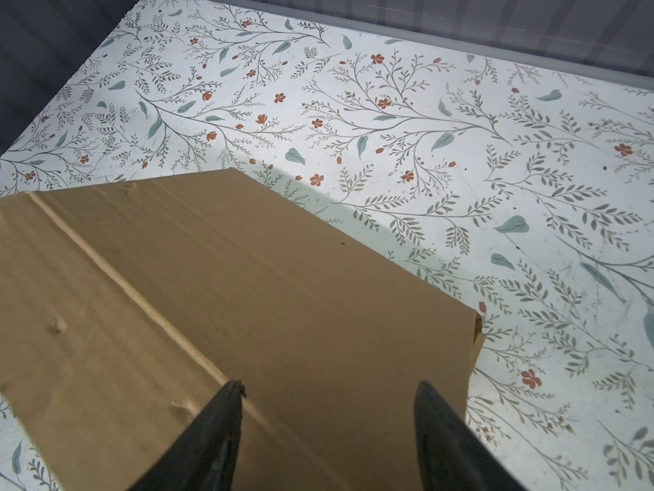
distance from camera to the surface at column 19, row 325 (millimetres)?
117 mm

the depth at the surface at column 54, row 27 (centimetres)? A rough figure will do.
47 cm

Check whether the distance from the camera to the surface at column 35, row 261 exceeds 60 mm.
yes

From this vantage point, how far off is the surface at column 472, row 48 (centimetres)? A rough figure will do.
37 cm

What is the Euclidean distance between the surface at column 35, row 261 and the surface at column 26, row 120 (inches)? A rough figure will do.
22 in

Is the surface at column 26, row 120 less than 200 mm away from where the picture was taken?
no

